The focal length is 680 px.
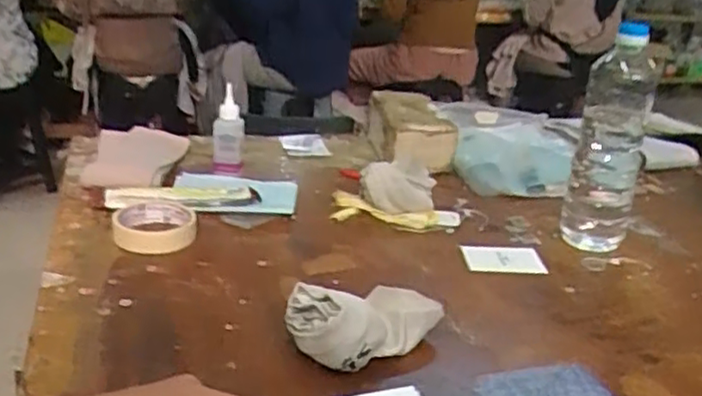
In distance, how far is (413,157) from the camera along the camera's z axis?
1.022m

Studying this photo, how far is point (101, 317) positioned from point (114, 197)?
0.242 metres

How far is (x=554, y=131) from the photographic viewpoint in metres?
1.217

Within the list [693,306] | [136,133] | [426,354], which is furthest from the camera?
[136,133]

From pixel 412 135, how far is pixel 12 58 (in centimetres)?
184.0

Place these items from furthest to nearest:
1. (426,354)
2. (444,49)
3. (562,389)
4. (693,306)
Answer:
1. (444,49)
2. (693,306)
3. (426,354)
4. (562,389)

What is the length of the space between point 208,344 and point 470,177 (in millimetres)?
527

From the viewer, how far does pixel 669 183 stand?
1.057 meters

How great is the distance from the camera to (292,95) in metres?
2.300

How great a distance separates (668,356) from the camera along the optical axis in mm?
628

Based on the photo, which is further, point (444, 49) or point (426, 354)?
point (444, 49)

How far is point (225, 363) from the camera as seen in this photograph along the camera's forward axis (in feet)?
1.890

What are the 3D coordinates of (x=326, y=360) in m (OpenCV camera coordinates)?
(-0.021, 0.136, 0.572)

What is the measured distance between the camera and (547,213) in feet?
3.032

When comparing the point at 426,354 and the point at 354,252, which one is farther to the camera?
the point at 354,252

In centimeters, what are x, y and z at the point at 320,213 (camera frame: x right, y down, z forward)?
(-4.0, 2.1, 89.7)

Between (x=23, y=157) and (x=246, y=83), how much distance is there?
88.4cm

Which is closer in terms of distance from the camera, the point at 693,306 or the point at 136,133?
the point at 693,306

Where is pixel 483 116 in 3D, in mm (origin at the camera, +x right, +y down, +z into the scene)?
(234, -144, 1209)

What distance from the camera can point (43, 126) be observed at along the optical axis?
2.693m

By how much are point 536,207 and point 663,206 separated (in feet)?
0.627

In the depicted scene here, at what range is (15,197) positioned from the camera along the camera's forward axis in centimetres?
234.7

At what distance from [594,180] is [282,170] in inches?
17.96
